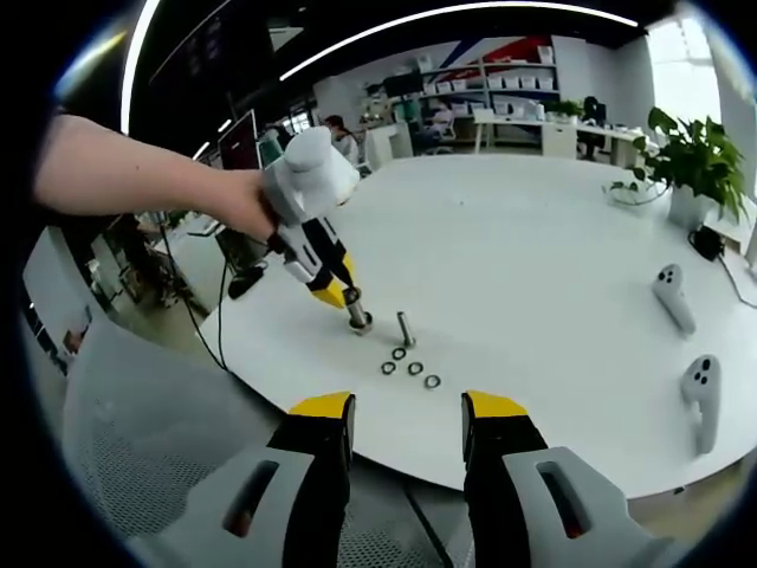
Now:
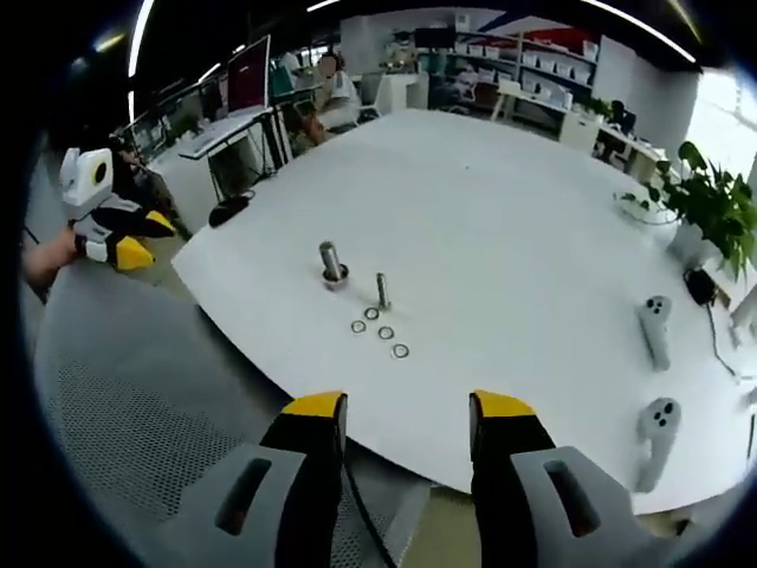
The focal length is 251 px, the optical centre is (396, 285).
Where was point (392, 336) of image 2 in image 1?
[421, 370]
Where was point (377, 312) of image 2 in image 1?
[404, 351]
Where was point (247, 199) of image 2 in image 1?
[262, 269]
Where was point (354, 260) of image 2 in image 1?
[376, 306]
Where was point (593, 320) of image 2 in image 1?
[611, 308]
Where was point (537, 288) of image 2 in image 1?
[551, 294]
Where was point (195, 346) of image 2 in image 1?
[231, 407]
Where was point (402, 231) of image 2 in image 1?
[414, 273]
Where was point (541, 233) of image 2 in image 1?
[543, 244]
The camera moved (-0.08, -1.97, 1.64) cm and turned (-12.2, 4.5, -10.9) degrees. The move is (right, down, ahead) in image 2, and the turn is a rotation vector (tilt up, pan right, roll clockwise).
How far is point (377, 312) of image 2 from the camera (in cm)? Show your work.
In image 1: (404, 351)
Lens distortion: small
Corrected for the turn = (404, 351) rotated by (12.2, -4.5, 10.9) degrees = (377, 295)
Shift in y = 295 - 312 = -17 px
Pixels from centre = 295 - 285 = 10 px
Depth = (focal length * move down - pixels from centre * move ahead) / shift = (251 * (-1.97) - 10 * 1.64) / (-17) = (-494.47 - 16.4) / (-17) = -510.87 / (-17) = 30.1 cm
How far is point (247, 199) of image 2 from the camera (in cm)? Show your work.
In image 1: (262, 269)
Lens distortion: too large to triangulate
Depth: about 50.8 cm
